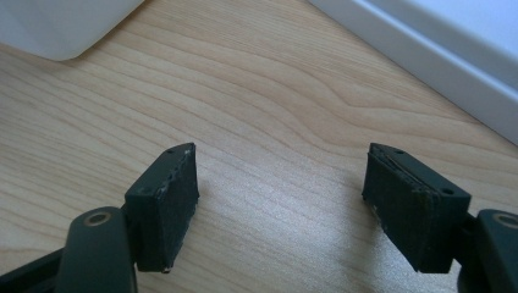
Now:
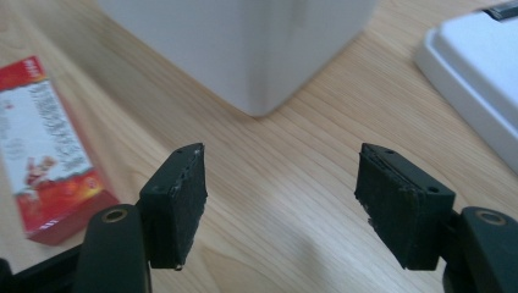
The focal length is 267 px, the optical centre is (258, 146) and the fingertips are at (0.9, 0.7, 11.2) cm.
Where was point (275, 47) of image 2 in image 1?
out of view
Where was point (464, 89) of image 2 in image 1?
out of view
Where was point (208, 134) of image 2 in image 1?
[3, 98]
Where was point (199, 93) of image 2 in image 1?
out of view
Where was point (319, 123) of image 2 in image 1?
[159, 54]
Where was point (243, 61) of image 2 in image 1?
out of view
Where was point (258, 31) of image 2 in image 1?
out of view
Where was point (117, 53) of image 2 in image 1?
out of view
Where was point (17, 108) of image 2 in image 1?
out of view
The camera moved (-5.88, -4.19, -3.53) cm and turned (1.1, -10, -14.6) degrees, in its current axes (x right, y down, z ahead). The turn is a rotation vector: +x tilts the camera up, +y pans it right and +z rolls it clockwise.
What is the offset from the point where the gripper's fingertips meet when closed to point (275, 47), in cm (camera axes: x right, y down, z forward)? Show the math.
In image 1: out of view, so can't triangulate
Depth ≈ 13.8 cm
Right of the camera = (x - centre x) * depth / focal length = (275 - 258) * 13.8 / 267 = 0.9 cm
Down from the camera = (y - centre y) * depth / focal length = (47 - 146) * 13.8 / 267 = -5.1 cm
Offset = (right, down, depth) - fingertips = (0.9, -5.1, 13.8) - (0.9, 0.7, 11.2) = (0.0, -5.8, 2.6) cm
Between the fingers? no
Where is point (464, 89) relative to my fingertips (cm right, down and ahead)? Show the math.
In image 1: out of view, so can't triangulate
Depth ≈ 18.4 cm
Right of the camera ≈ 14.4 cm
Down from the camera ≈ -4.0 cm
Offset = (right, down, depth) - fingertips = (14.4, -4.0, 18.4) - (0.9, 0.7, 11.2) = (13.5, -4.7, 7.2) cm
Between the fingers? no
